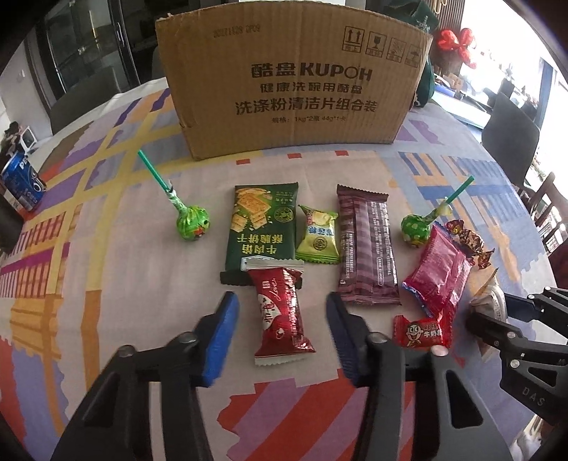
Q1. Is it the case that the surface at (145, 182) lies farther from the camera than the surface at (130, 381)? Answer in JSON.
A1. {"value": true}

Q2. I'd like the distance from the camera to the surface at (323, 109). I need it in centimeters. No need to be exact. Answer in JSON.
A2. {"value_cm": 17}

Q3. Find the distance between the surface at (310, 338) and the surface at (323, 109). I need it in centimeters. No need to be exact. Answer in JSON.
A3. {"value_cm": 19}

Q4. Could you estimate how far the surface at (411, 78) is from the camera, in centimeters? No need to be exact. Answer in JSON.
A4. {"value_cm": 14}

